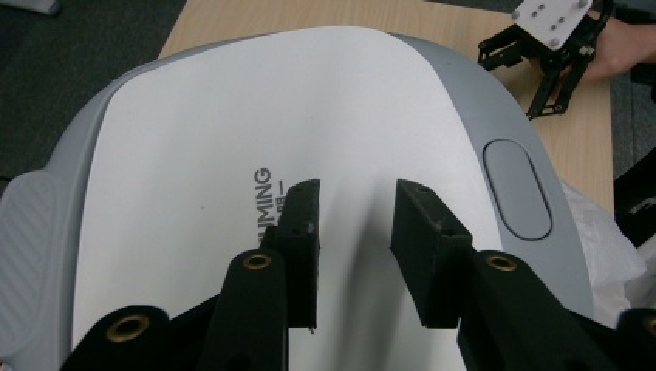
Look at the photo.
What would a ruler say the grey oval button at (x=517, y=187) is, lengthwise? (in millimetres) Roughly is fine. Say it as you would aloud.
forty-one millimetres
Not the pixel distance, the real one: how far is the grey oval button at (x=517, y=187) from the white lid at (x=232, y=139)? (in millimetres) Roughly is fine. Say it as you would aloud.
one hundred sixteen millimetres
